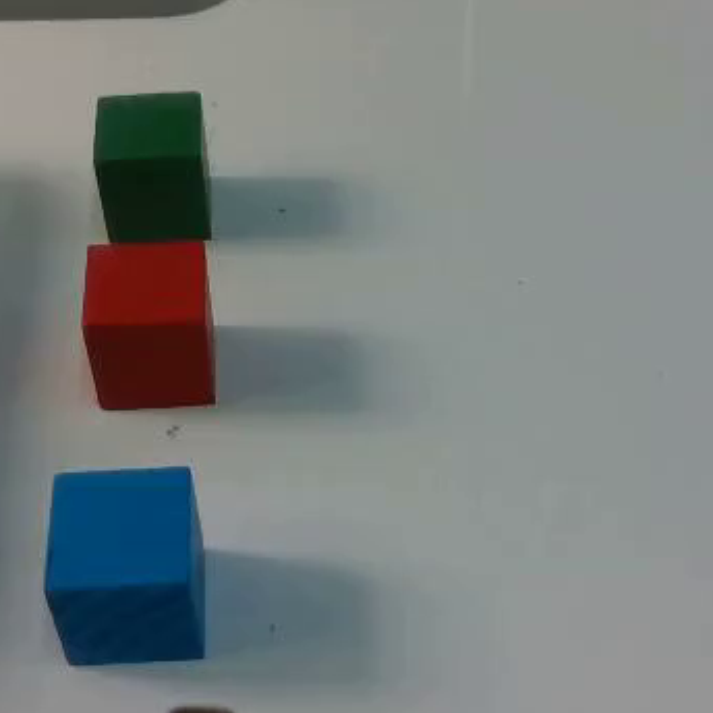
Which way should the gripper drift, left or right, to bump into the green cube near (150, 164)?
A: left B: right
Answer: A
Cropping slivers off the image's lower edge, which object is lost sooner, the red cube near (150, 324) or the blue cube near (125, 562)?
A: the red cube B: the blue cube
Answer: B
